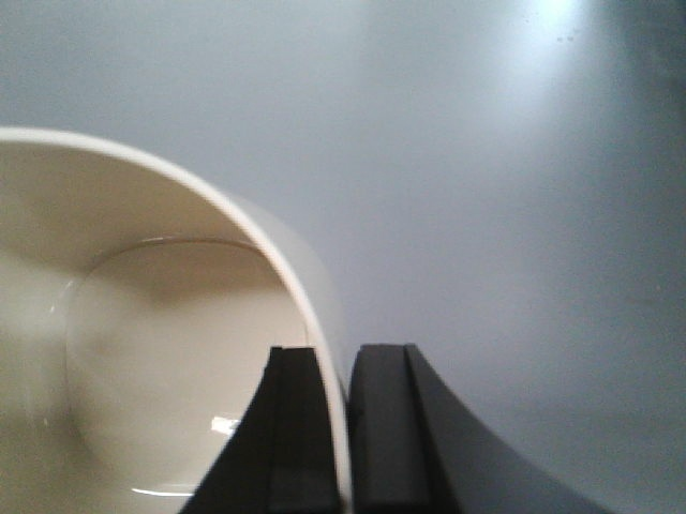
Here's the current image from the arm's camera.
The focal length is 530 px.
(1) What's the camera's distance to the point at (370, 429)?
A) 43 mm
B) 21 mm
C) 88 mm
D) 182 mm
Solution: C
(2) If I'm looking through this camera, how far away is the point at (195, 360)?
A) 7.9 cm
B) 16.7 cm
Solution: B
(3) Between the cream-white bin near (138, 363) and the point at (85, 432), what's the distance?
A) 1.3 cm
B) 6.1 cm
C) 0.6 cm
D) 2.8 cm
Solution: D
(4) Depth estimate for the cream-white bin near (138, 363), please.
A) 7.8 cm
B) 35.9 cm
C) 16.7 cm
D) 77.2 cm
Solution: C
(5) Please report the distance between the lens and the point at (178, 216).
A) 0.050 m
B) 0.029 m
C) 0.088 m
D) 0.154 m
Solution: D
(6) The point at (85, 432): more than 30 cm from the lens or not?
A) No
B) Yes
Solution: A
